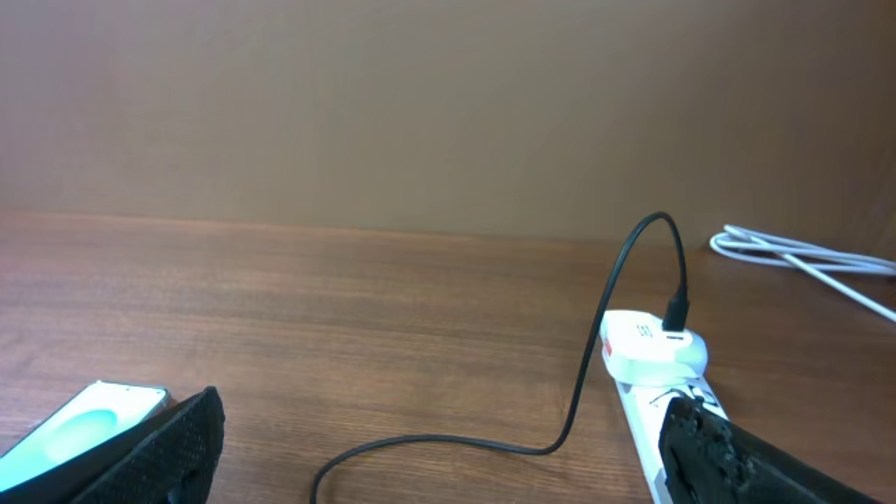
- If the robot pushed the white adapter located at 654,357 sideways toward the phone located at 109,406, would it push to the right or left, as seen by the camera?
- left
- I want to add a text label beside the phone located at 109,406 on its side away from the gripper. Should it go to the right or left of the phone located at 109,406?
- left
